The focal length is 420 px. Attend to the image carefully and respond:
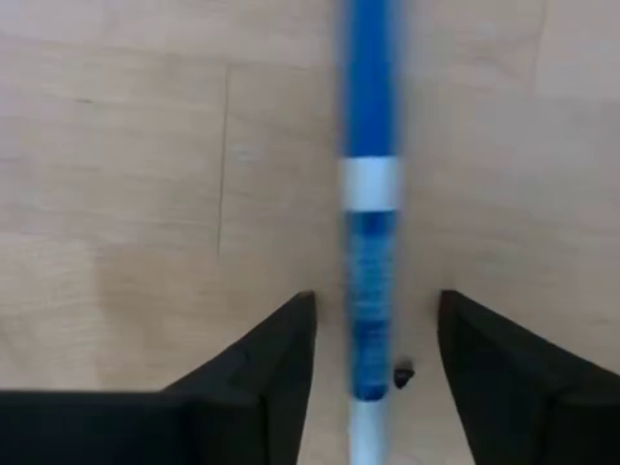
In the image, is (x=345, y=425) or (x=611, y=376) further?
(x=345, y=425)

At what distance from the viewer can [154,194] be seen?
109mm

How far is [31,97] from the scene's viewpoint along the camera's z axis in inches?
4.19

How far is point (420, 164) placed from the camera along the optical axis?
0.105m

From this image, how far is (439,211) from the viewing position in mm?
107

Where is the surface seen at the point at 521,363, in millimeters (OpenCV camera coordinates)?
(34, 21, 65)

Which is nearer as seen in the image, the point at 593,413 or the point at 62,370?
the point at 593,413

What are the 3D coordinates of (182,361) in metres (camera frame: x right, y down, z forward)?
(-0.035, 0.035, 0.117)

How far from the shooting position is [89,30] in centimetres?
10.3

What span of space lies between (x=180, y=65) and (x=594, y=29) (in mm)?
101

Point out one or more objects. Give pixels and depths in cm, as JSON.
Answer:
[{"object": "blue marker", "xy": [368, 246], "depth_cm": 9.7}]

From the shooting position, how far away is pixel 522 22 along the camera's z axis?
9.8cm

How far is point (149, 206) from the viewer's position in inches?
4.33

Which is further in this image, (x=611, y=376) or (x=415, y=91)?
(x=415, y=91)

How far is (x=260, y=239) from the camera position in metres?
0.110

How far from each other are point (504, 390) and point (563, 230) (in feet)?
0.185

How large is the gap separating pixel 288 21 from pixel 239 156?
0.034m

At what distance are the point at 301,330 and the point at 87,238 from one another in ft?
0.217
